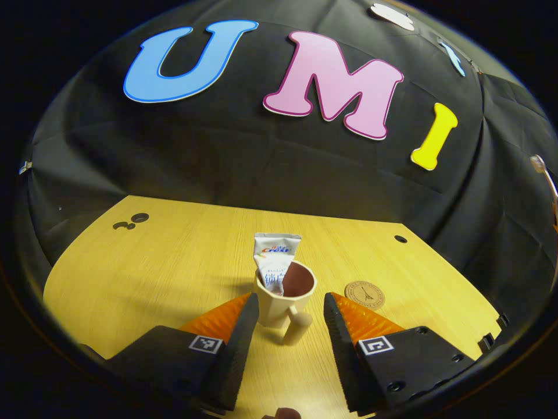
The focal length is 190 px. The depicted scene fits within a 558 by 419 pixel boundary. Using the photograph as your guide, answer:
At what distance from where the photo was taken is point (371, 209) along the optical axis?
1.951 ft

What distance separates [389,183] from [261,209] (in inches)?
16.78

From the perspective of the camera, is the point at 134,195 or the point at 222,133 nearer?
the point at 222,133

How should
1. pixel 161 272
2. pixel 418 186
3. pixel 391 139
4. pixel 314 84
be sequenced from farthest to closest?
pixel 418 186, pixel 391 139, pixel 314 84, pixel 161 272

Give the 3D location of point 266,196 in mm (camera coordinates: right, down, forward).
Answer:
(-36, -43, 535)

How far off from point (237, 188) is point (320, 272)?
330 mm

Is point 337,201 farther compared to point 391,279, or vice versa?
point 337,201

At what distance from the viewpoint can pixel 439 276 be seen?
36.3 centimetres

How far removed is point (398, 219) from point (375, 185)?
0.789 feet

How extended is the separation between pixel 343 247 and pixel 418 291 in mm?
243

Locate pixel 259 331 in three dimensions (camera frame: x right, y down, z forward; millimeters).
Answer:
(-31, 196, 210)

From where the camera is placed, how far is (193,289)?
25.7 cm

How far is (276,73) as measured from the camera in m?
0.32

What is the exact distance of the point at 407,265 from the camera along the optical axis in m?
0.41

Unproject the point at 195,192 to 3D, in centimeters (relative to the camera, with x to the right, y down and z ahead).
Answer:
(-24.8, -5.6, 50.8)

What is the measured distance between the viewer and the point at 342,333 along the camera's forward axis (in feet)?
0.26

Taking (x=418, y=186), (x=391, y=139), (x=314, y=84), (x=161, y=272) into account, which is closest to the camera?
(x=161, y=272)

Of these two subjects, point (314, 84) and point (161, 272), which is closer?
point (161, 272)

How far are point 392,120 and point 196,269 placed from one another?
63.2 centimetres

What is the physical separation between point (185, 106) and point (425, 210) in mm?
931

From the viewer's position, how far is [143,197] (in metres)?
0.49

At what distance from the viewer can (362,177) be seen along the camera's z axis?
50.9 cm

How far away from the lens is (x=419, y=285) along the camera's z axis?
32.9 centimetres
